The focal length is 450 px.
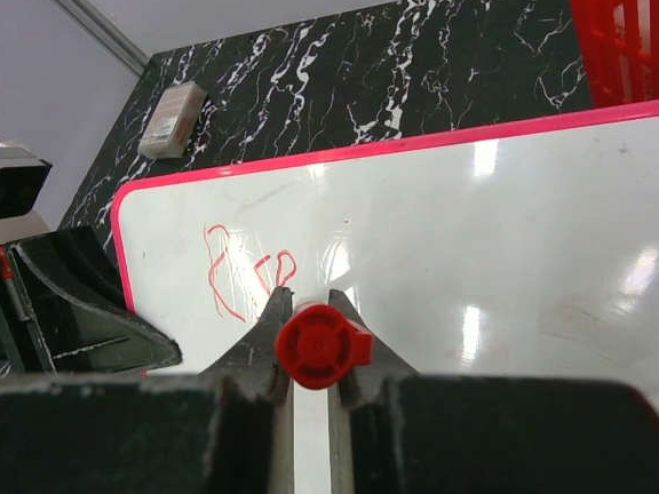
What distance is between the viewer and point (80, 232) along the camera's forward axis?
0.311 meters

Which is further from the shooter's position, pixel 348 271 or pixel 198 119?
pixel 198 119

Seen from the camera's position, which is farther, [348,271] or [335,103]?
[335,103]

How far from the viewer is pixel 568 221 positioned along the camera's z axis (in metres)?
0.177

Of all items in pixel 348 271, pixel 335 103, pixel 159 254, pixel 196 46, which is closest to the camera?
pixel 348 271

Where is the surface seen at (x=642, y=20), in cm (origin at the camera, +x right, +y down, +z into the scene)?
(15.3, -11.1, 21.9)

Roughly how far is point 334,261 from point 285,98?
1.279ft

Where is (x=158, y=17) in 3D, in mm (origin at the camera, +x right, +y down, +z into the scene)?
(-274, -368, 705)

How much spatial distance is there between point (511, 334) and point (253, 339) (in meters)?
0.138

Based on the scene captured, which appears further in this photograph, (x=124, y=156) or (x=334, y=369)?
(x=124, y=156)

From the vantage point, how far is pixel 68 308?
0.282 meters

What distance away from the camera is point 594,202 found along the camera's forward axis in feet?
0.564

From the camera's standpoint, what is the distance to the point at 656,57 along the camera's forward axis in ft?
0.755

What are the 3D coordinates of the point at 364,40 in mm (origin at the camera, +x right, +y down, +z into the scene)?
(42, -248, 535)

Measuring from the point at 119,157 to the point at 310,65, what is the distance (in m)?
0.341

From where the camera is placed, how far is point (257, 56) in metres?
0.628

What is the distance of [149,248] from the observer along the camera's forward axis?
0.276 meters

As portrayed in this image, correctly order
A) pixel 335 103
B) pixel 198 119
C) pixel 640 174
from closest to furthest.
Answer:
pixel 640 174, pixel 335 103, pixel 198 119

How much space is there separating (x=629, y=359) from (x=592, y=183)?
7.2cm

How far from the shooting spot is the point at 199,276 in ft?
0.860

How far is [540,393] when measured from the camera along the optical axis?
34 millimetres

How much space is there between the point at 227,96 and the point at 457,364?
531 mm

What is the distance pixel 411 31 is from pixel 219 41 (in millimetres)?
341
